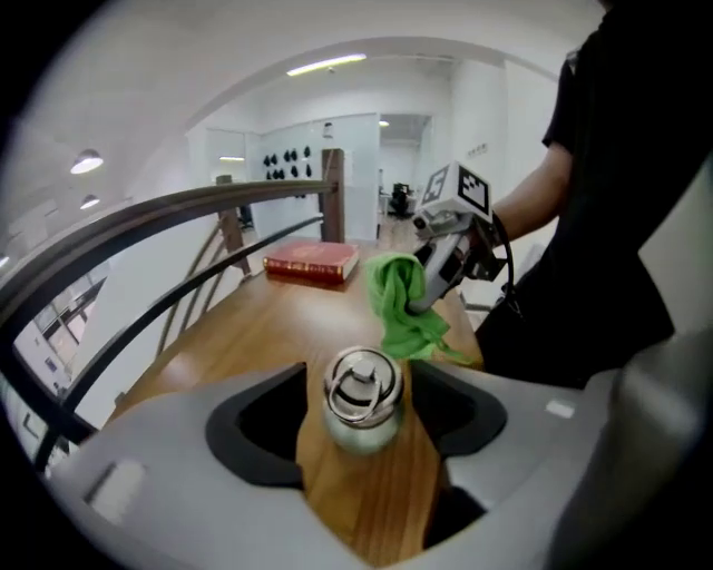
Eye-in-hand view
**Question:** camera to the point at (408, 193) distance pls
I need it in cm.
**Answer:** 388.4 centimeters, roughly.

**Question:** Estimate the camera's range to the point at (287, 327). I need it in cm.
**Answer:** Its depth is about 30.1 centimeters.

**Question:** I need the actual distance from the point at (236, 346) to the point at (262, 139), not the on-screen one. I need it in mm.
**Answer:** Around 4214 millimeters, point to point.

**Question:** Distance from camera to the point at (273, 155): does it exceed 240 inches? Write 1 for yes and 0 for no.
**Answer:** 0

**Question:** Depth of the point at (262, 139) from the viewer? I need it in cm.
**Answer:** I'd say 251.1 centimeters.

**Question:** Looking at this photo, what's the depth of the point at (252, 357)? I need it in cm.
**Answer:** 23.6 centimeters, roughly.

